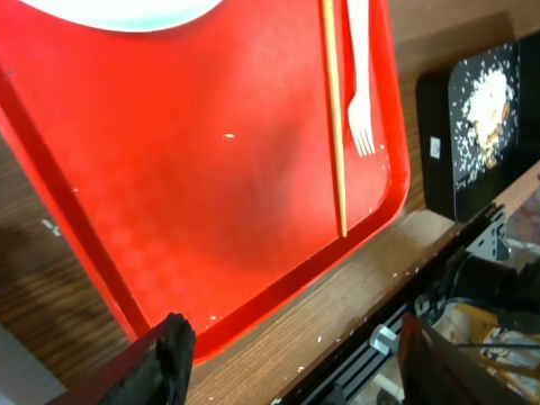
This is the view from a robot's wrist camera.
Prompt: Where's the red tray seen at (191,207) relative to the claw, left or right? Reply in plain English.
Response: Relative to my fingers, the red tray seen at (191,207) is on my left.

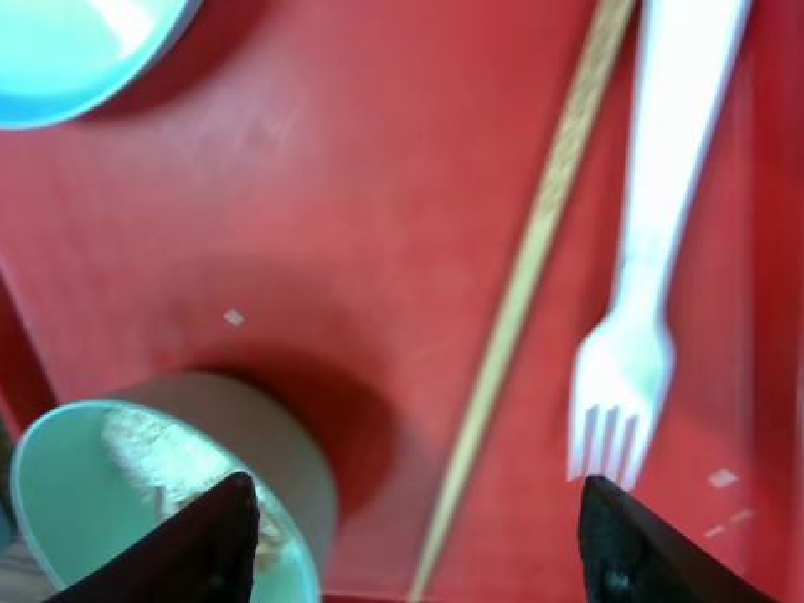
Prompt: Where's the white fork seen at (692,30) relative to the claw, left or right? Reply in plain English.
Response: Relative to my fingers, the white fork seen at (692,30) is on my right.

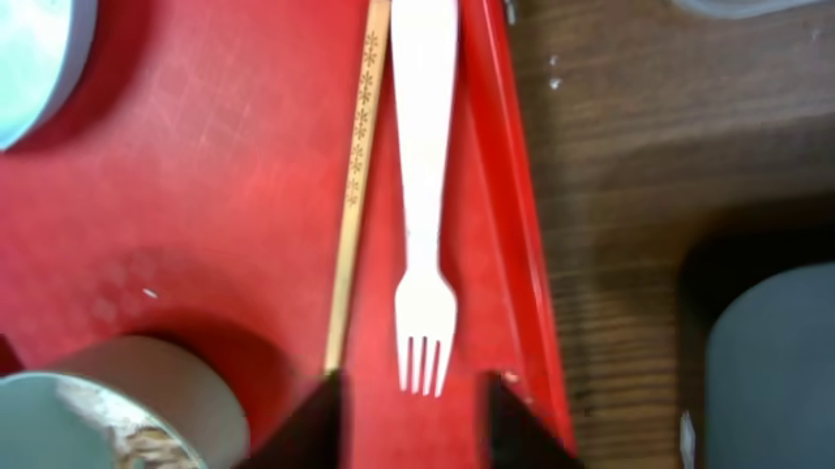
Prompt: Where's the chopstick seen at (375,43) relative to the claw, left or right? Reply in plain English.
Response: Relative to my fingers, the chopstick seen at (375,43) is on my left.

